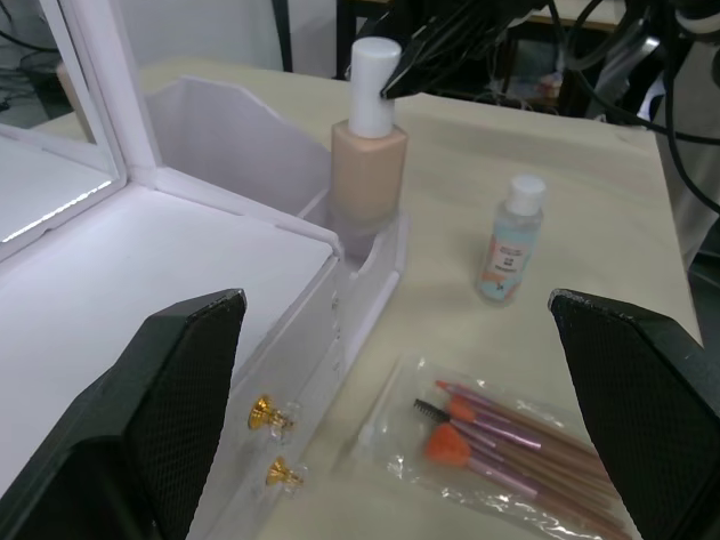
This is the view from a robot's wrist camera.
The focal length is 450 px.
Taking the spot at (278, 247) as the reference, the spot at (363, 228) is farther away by 88 mm.
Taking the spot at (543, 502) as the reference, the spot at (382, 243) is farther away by 62 mm.
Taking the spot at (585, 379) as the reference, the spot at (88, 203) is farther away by 140 mm.
